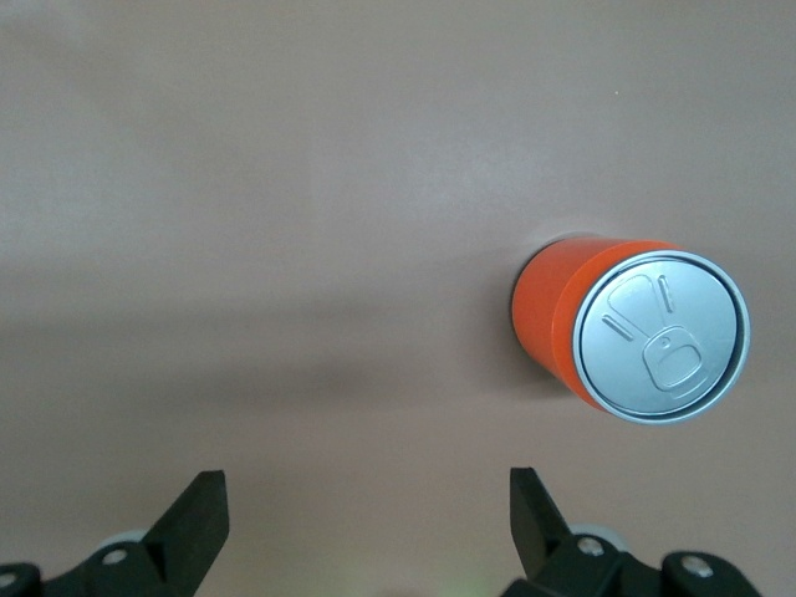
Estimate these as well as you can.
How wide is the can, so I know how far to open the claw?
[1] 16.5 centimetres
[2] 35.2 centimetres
1
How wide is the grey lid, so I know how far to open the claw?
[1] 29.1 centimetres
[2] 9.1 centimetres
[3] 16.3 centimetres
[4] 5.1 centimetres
3
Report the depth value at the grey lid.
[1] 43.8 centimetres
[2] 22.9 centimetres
1
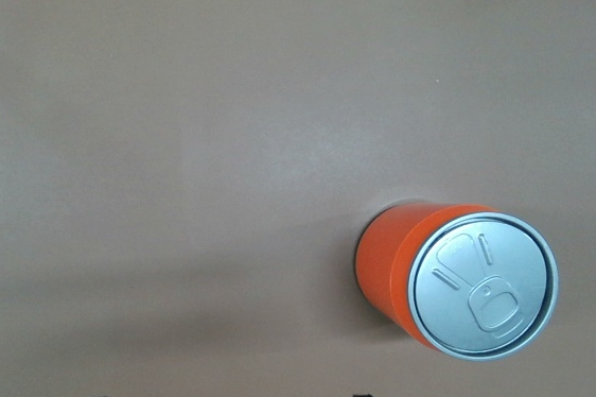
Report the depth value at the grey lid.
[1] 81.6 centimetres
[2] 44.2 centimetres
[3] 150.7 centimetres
2
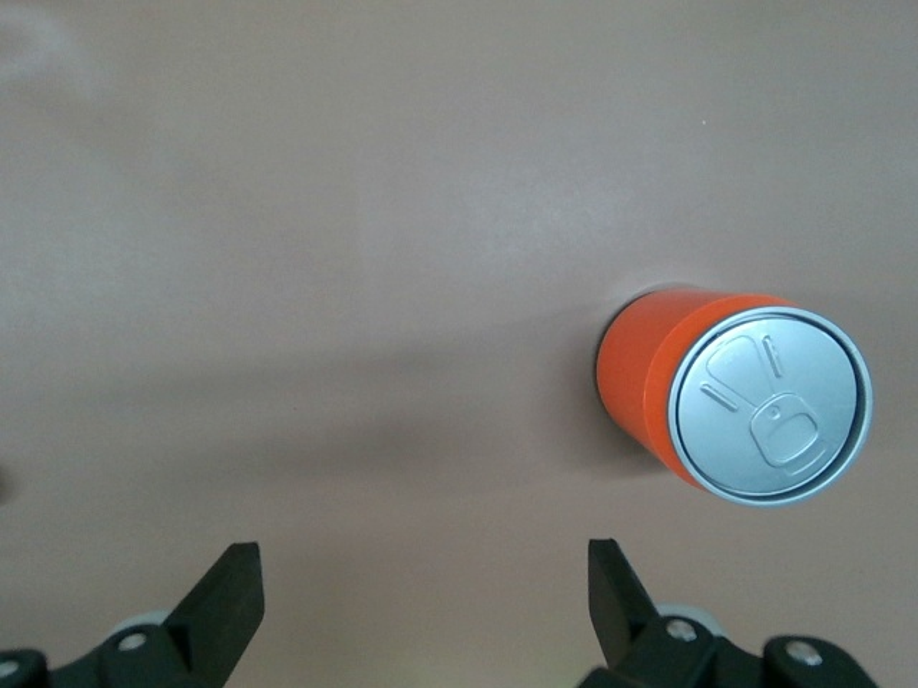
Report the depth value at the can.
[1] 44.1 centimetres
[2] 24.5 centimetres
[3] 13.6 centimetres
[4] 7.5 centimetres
1
